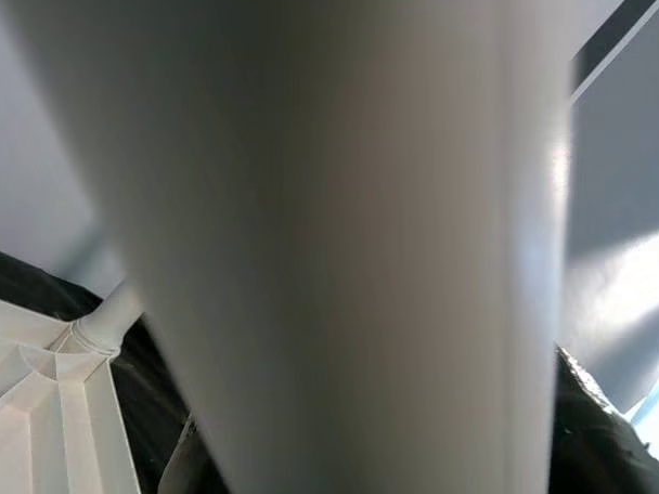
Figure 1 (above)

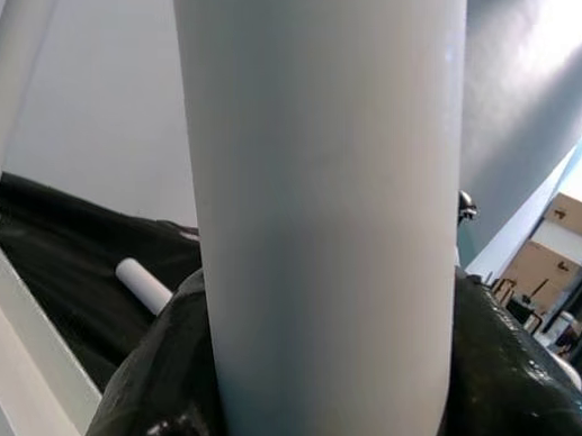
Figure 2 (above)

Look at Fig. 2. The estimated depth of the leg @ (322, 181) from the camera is 5.3 cm.
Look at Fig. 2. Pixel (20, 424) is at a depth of 27.0 cm.
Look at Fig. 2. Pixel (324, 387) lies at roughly 5.4 cm from the camera.
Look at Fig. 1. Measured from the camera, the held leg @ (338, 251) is 6.5 cm away.
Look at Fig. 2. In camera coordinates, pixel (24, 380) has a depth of 30.4 cm.
